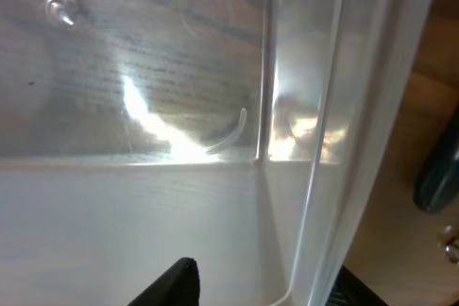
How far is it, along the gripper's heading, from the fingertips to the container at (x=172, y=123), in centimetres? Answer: 8.9cm
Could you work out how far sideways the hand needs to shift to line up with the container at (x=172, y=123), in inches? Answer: 1.7in to the left
